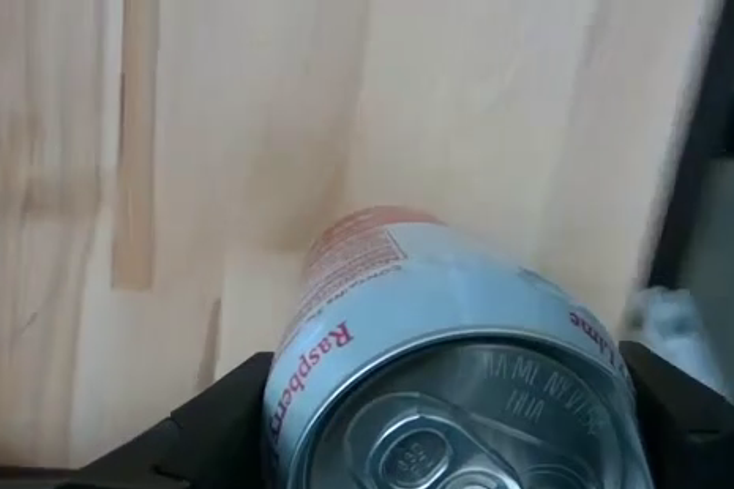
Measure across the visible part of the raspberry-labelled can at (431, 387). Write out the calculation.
Real size ≈ 5.9 cm
Opposite edges: (265, 387), (633, 387)
Size in the image = 633 - 265 = 368 px
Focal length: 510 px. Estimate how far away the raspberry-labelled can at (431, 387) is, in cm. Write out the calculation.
Distance = focal length × real size / size in the image = 510 × 5.9 / 368 = 8.2 cm
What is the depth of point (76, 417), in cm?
21.1
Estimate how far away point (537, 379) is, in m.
0.077
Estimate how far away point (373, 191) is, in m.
0.208
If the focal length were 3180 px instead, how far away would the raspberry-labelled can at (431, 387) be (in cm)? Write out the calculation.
Distance = focal length × real size / size in the image = 3180 × 5.9 / 368 = 51.0 cm
